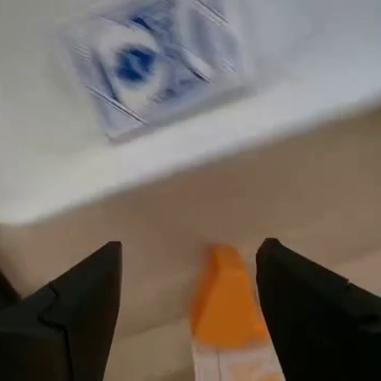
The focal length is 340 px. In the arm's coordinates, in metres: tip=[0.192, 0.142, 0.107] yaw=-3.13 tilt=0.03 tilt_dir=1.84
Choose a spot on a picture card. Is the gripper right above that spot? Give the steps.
Picture card: at (160, 53)
Where the gripper would land: (172, 154)
Error right in the picture ≈ -0.007 m
Error up in the picture ≈ 0.061 m
Picture right, in the arm's axes = (cos(yaw), sin(yaw)) = (cos(-3.13), sin(-3.13)) = (-1.000, -0.012)
Picture up, in the arm's axes = (-sin(yaw), cos(yaw)) = (0.012, -1.000)
Move = error right × picture right + error up × picture up = -0.007 × (-1.000, -0.012) + 0.061 × (0.012, -1.000) = (0.008, -0.061) m
Goal = tip + move = (0.192, 0.142) + (0.008, -0.061) = (0.200, 0.081) m
Length of the move = √(0.008² + (-0.061)²) = 0.062 m
Lined up (within 0.02 m)? 0.062 ≥ 0.02, so no
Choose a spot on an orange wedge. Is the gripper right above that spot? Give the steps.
Orange wedge: at (227, 311)
Where the gripper would land: (172, 154)
Error right in the picture ≈ 0.037 m
Error up in the picture ≈ -0.101 m
Picture right, in the arm's axes = (cos(yaw), sin(yaw)) = (cos(-3.13), sin(-3.13)) = (-1.000, -0.012)
Picture up, in the arm's axes = (-sin(yaw), cos(yaw)) = (0.012, -1.000)
Move = error right × picture right + error up × picture up = 0.037 × (-1.000, -0.012) + (-0.101) × (0.012, -1.000) = (-0.038, 0.101) m
Goal = tip + move = (0.192, 0.142) + (-0.038, 0.101) = (0.154, 0.243) m
Length of the move = √((-0.038)² + 0.101²) = 0.108 m
Lined up (within 0.02 m)? 0.108 ≥ 0.02, so no
